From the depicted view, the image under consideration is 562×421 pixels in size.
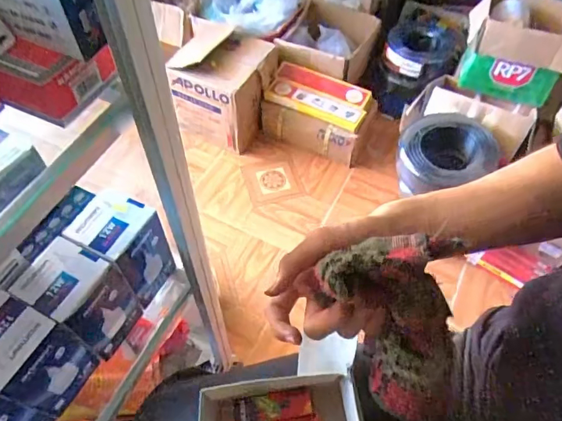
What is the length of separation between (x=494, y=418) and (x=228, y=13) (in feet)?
4.50

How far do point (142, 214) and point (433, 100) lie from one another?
846 mm

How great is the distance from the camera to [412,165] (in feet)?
3.46

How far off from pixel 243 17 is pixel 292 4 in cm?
16.6

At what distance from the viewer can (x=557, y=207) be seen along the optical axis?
40.9 cm

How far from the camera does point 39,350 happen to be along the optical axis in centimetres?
49.0

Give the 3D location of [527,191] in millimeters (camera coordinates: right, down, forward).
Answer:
(231, -18, 418)

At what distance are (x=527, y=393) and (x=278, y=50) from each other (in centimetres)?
119.3

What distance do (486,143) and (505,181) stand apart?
71.9 centimetres

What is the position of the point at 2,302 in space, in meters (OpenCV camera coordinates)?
(-0.314, 0.104, 0.504)

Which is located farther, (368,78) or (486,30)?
(368,78)

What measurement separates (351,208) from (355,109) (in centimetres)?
30.0

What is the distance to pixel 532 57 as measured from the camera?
3.669 feet

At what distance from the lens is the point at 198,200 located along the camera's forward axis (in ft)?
4.33

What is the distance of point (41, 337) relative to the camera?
485 millimetres

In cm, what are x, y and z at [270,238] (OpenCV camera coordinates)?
(-3.1, 8.1, 128.6)

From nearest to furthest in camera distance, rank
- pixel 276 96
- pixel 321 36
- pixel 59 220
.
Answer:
pixel 59 220 < pixel 276 96 < pixel 321 36

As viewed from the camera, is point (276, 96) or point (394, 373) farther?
point (276, 96)

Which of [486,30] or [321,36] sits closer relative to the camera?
[486,30]

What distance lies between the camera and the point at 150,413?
91.2 cm

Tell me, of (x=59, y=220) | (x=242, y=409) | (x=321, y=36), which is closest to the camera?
(x=242, y=409)

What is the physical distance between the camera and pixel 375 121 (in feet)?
4.95

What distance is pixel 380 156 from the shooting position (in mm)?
1696
